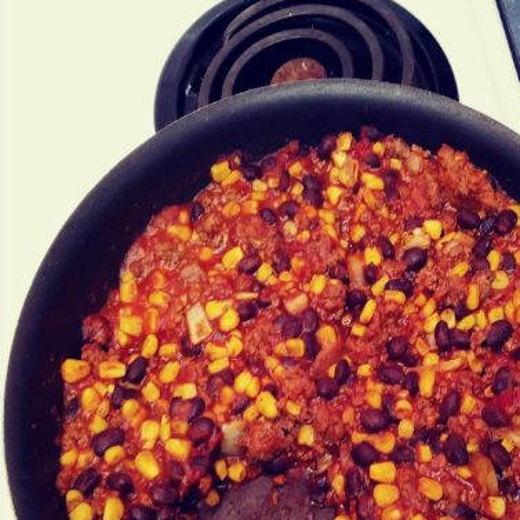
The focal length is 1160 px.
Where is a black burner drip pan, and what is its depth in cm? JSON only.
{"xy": [298, 46], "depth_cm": 64.4}
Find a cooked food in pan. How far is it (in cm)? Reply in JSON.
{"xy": [356, 403], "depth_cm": 60.4}
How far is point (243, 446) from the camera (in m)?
0.598
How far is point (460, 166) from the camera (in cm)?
60.0
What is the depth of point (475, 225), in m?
0.618
